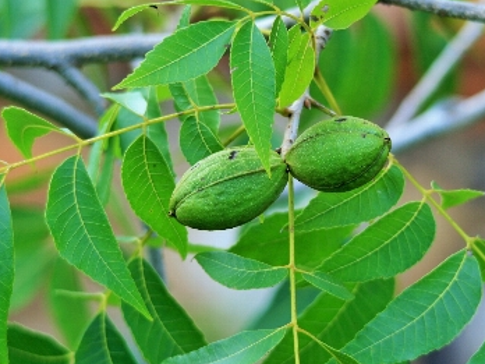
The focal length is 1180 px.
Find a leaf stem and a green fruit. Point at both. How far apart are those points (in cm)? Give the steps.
Leaf stem: at (326, 91), depth: about 46.0 cm
Green fruit: at (227, 188), depth: about 38.9 cm
Gap across the image: about 5.0 cm
Depth gap = 46.0 - 38.9 = 7.1 cm
Total distance = sqrt(gap across the image^2 + depth gap^2) = sqrt(5.0^2 + 7.1^2) = 8.7 cm
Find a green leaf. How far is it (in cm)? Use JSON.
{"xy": [420, 315], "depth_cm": 41.0}
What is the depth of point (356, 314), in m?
0.448
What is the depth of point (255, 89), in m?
0.376
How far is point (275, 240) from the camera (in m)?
0.447
